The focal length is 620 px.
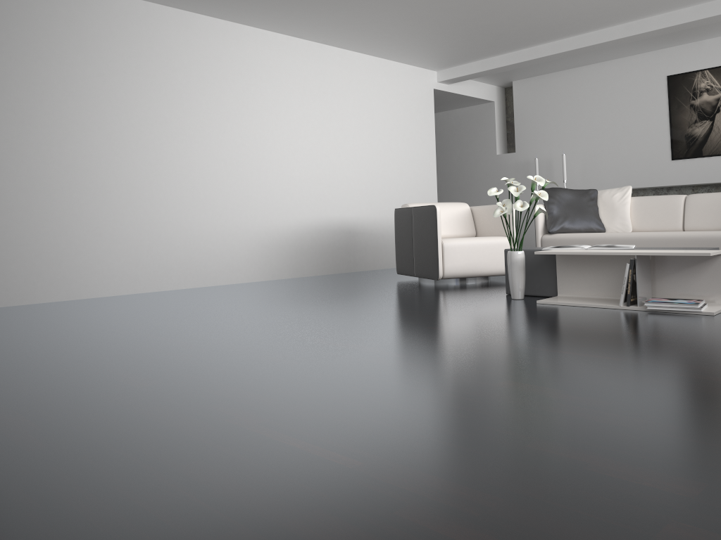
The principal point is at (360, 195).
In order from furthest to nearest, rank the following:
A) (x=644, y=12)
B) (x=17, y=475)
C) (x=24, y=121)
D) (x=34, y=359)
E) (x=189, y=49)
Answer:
1. (x=644, y=12)
2. (x=189, y=49)
3. (x=24, y=121)
4. (x=34, y=359)
5. (x=17, y=475)

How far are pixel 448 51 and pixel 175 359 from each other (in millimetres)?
5577

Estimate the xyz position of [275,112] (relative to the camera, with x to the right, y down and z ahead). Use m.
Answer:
(-0.85, -0.84, 6.25)

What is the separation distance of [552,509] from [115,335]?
2.50 meters

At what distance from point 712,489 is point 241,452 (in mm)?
948

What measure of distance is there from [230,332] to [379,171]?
173 inches

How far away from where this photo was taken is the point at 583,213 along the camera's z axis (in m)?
5.76

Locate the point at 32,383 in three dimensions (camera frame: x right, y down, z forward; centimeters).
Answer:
(-112, 64, 211)

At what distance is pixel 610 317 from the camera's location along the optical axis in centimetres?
316

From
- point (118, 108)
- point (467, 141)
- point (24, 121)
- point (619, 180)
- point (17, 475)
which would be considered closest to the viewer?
point (17, 475)

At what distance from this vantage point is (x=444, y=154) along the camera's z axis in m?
9.67

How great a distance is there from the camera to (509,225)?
406 centimetres

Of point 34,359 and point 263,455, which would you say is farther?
point 34,359

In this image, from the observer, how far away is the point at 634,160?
7573 mm

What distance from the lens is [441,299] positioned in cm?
414

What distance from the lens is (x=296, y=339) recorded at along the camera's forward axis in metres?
2.80

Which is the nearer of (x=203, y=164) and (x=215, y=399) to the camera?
(x=215, y=399)

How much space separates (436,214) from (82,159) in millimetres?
2837

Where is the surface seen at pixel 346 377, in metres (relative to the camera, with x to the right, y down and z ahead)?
(-0.05, 0.60, 2.06)

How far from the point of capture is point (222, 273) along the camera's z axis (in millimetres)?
5710

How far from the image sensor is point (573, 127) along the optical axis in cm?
814

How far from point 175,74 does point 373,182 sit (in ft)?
8.58

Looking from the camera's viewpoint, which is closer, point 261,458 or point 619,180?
point 261,458
